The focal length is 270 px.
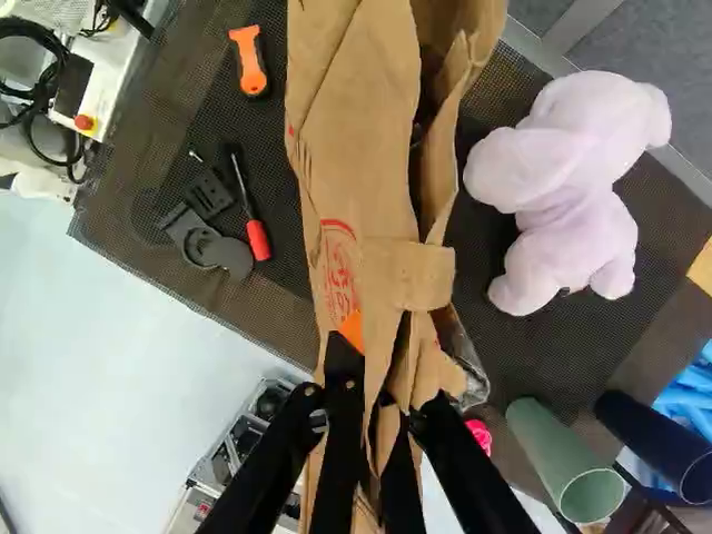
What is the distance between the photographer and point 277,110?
1.343ft

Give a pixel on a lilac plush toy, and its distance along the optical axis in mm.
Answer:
(573, 188), 299 mm

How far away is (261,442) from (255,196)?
408 millimetres

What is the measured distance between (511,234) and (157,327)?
1.376m

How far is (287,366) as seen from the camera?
1169mm

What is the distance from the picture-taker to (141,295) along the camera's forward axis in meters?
1.121

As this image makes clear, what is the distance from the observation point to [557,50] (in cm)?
37.7

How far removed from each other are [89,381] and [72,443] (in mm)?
364

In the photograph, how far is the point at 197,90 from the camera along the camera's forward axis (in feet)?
1.328

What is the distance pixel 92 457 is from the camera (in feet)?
4.033

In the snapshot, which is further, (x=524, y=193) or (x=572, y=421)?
(x=572, y=421)

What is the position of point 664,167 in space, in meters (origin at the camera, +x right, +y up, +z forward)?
(0.498, 0.185, 0.424)

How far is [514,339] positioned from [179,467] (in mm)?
1594

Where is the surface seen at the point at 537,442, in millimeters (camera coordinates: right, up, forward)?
(262, -251, 399)

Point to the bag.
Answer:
(356, 166)

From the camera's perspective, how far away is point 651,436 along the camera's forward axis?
15.33 inches

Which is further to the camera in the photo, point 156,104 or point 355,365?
point 156,104

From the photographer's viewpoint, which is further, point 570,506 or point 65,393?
point 65,393

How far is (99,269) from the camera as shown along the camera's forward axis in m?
1.104
